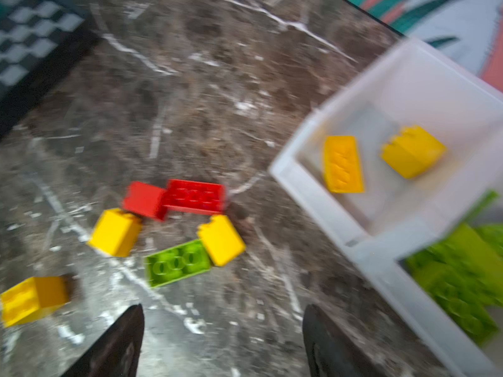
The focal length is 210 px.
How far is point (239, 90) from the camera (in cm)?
30.4
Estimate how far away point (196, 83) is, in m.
0.313
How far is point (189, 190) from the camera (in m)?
0.248
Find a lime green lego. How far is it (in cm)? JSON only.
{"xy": [176, 263], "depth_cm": 22.8}
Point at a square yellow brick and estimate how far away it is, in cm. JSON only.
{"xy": [118, 228], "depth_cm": 22.8}
